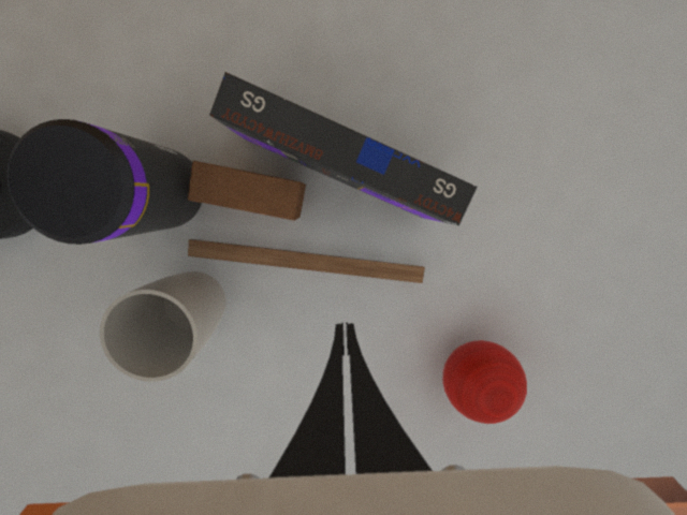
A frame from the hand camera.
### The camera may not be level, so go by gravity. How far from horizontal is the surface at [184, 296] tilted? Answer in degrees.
90

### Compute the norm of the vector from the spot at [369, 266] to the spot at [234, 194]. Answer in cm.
12.8

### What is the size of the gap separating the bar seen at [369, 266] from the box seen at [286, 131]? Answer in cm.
4.2

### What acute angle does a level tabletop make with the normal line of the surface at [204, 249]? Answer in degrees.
90

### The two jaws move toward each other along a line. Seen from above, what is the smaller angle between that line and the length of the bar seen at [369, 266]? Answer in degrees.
9

